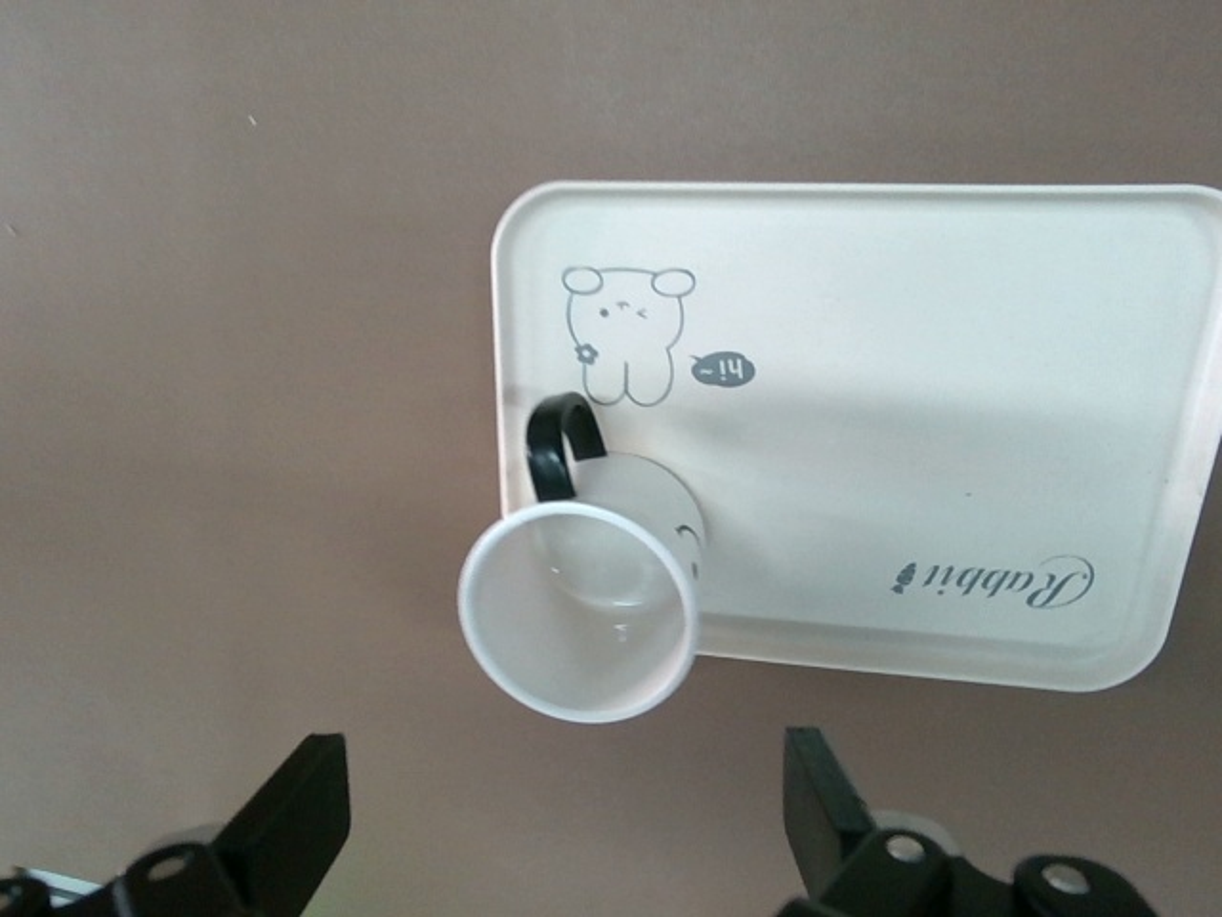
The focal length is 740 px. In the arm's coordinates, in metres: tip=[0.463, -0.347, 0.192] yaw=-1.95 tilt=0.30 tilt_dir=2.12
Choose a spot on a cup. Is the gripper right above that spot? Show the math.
Cup: at (579, 619)
Spot straight below the gripper: (649, 526)
Error right in the image ≈ -0.042 m
Error up in the image ≈ -0.075 m
Image right, in the arm's axes = (cos(yaw), sin(yaw)) = (cos(-1.95), sin(-1.95)) = (-0.370, -0.929)
Image up, in the arm's axes = (-sin(yaw), cos(yaw)) = (0.929, -0.370)
Move = error right × image right + error up × image up = -0.042 × (-0.370, -0.929) + (-0.075) × (0.929, -0.370) = (-0.054, 0.067) m
New position = tip + move = (0.463, -0.347) + (-0.054, 0.067) = (0.409, -0.280) m
Distance to move = √((-0.054)² + 0.067²) = 0.086 m
Lined up (within 0.02 m)? 0.086 ≥ 0.02, so no
